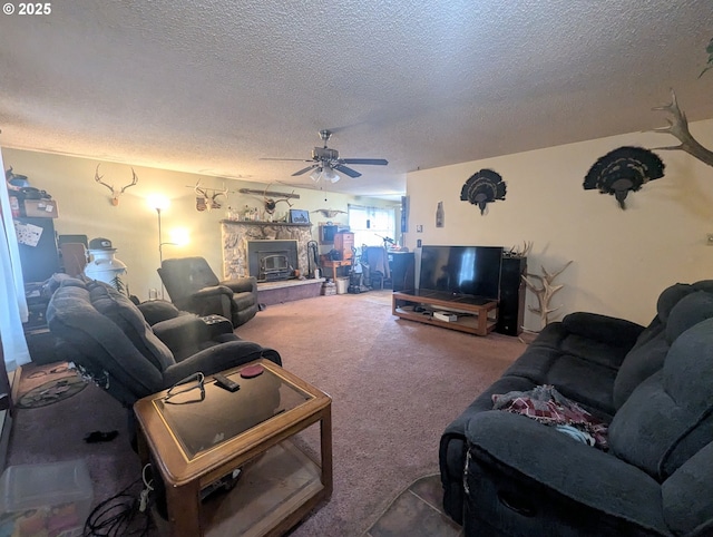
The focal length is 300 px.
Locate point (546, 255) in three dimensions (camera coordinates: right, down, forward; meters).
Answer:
(2.34, -0.16, 3.65)

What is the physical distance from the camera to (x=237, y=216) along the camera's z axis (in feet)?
17.9

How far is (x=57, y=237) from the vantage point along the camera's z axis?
373 cm

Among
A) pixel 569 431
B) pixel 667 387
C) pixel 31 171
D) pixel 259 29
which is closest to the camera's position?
pixel 667 387

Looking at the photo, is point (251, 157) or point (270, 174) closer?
point (251, 157)

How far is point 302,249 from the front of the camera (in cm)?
630

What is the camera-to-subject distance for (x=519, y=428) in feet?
3.42

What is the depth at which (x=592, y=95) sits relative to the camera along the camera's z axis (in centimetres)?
220

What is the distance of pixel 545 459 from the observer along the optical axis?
92 cm

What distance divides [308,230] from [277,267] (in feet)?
3.58

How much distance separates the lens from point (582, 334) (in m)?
2.36

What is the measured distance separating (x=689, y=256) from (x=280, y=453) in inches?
157

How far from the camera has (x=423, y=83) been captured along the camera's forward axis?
79.1 inches

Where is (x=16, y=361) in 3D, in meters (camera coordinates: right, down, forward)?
(-2.49, 0.68, 2.17)

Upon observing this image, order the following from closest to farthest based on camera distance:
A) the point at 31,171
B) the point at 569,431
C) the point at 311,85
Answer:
the point at 569,431 < the point at 311,85 < the point at 31,171

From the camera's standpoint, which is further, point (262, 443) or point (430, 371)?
point (430, 371)

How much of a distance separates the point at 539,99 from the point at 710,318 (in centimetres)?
185

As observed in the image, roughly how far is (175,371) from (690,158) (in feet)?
14.9

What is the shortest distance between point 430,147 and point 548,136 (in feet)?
3.98

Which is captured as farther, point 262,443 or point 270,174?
point 270,174

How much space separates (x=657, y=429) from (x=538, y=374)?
0.92m

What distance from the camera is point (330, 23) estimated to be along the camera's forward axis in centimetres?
145

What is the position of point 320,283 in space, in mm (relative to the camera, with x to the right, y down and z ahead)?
(-762, 316, 6238)
